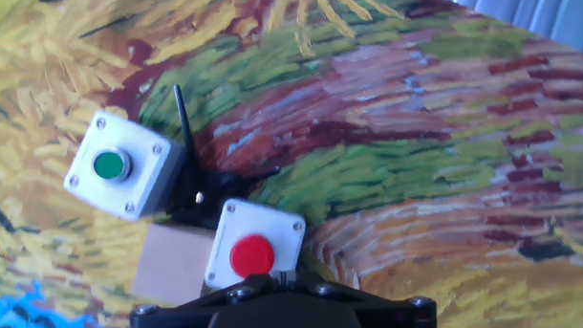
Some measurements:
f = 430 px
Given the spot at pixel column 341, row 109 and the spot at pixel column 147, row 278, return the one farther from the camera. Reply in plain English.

The spot at pixel column 341, row 109 sits farther back.

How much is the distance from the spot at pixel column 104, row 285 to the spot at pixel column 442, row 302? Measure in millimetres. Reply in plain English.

It's about 328 mm.

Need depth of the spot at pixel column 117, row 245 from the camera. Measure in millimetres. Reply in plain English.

The spot at pixel column 117, row 245 sits about 428 mm away.

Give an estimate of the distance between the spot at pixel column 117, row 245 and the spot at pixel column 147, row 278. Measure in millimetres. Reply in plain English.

Roughly 78 mm.

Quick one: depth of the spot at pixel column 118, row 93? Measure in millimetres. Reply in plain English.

432 mm.

